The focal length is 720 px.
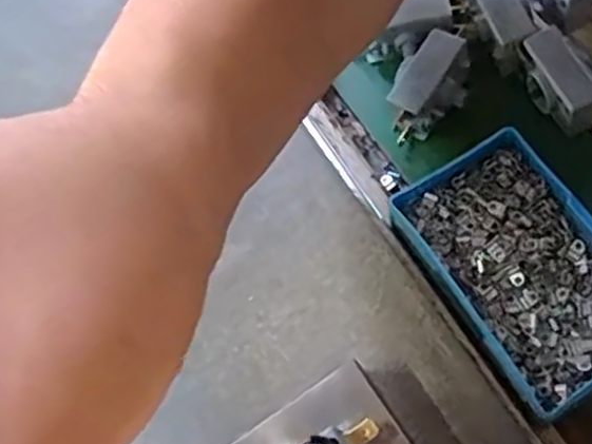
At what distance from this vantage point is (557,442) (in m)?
0.285

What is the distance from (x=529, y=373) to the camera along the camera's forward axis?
0.288m

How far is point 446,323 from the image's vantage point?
29.2cm

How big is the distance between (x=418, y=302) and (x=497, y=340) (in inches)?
1.48

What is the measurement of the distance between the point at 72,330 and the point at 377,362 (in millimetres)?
209

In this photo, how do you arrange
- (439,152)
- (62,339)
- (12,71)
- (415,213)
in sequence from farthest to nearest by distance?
1. (12,71)
2. (439,152)
3. (415,213)
4. (62,339)

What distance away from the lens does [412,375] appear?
28.5cm

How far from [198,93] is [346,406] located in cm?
15.0

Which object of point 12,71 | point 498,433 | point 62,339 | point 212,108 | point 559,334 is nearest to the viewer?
point 62,339

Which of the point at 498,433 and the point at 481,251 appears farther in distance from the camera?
the point at 481,251

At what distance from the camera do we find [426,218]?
1.063 feet

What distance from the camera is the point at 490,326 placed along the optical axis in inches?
11.80

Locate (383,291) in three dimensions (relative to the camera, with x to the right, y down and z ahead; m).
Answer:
(0.037, 0.029, 0.300)

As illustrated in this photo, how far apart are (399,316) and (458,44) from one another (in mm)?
139

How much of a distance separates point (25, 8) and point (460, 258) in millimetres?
270

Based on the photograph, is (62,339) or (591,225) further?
(591,225)

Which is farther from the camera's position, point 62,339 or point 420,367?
point 420,367

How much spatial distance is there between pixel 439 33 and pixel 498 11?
32 mm

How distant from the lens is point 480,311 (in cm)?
30.5

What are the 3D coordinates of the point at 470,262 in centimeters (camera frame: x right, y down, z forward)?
(7.8, 1.8, 31.6)

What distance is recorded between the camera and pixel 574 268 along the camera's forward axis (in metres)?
0.306

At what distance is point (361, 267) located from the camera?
30.6cm

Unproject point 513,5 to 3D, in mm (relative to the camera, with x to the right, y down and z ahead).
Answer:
(108, -107, 344)
